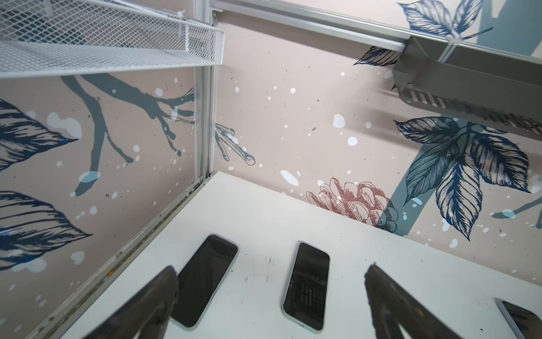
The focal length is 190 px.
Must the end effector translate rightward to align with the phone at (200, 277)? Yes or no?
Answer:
no
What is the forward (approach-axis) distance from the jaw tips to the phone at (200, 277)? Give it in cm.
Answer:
Approx. 16.0 centimetres.
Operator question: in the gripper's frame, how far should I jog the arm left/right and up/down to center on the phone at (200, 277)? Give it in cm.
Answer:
Left: 12.1 centimetres; down: 23.1 centimetres.
